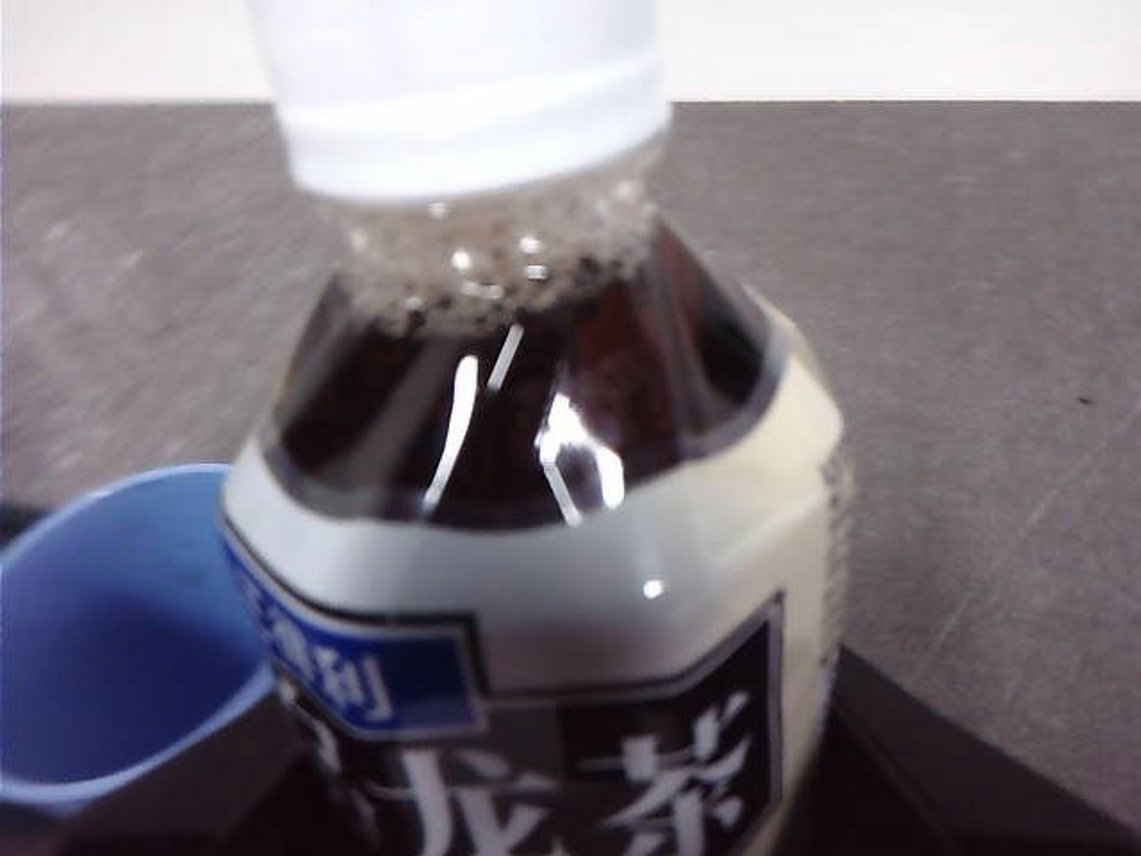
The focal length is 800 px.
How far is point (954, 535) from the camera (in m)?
0.29
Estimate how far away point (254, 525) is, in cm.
6.3
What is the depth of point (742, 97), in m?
0.55
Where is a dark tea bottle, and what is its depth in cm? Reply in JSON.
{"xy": [537, 534], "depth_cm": 5.5}
